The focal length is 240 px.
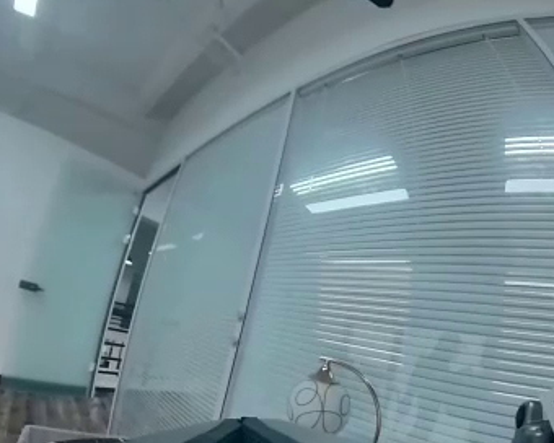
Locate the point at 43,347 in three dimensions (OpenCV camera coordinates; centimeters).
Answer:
(-218.6, 103.4, 147.1)

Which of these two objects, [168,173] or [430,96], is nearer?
[430,96]

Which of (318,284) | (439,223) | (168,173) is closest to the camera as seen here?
(439,223)

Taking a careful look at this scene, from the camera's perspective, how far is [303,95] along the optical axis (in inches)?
51.67

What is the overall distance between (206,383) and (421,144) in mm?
1158

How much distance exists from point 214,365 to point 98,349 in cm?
202.2

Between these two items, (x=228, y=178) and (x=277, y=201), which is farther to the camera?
(x=228, y=178)

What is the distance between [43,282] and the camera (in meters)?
1.635

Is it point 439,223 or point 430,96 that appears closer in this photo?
point 439,223

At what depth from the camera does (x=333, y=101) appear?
114.8 cm

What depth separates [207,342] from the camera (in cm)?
89.5

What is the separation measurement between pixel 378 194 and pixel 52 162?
278.5cm

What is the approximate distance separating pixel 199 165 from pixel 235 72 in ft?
3.337

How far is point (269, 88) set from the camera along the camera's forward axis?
1.509 meters

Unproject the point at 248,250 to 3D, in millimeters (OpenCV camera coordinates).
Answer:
(-115, 114, 999)

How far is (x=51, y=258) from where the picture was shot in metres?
1.745

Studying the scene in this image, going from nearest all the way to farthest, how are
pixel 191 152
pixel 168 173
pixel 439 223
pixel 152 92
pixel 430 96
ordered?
pixel 439 223
pixel 430 96
pixel 191 152
pixel 168 173
pixel 152 92

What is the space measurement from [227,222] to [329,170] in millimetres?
534

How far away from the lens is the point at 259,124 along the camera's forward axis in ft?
4.683

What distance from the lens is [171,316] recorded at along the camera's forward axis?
115.6 cm

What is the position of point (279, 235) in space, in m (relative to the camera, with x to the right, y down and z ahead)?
(0.010, 0.052, 0.951)

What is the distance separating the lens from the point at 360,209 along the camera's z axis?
0.793 metres

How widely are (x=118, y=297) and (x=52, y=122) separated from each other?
199.7 cm
